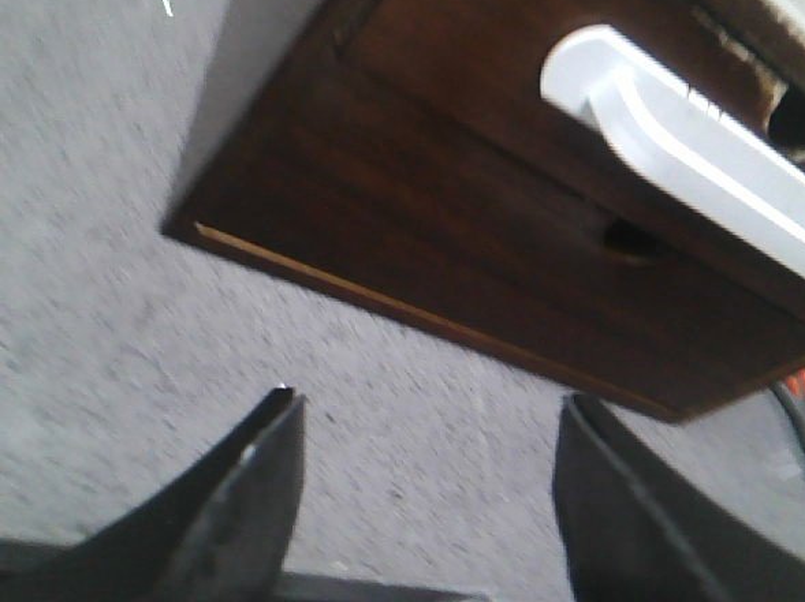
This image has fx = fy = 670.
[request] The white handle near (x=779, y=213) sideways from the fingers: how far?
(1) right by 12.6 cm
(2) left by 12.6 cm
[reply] 1
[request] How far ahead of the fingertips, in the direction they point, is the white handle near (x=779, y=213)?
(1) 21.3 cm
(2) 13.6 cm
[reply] 2
